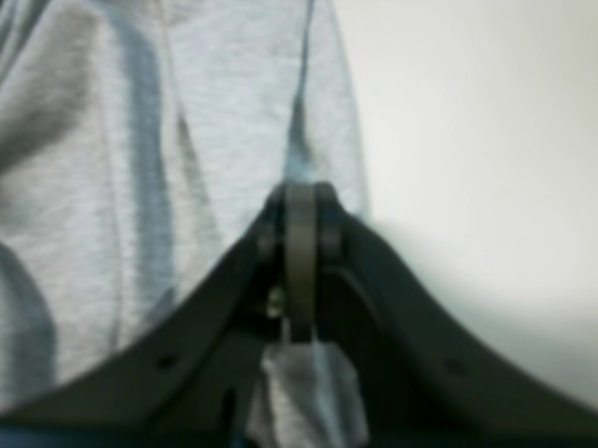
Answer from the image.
The image puts the surface at 373,119 at a depth of 153 millimeters.
The image puts the surface at 458,177 at a depth of 147 millimeters.
The vector from the surface at 96,254 to the surface at 373,119 has a length of 120 millimeters.
In this image, the depth of the surface at 96,254 is roughly 143 millimeters.
The surface at 341,158 is at a depth of 145 millimeters.
The estimated depth of the surface at 586,243 from the camera is 138 millimeters.
The distance between the lens and the surface at 7,269 is 146 millimeters.
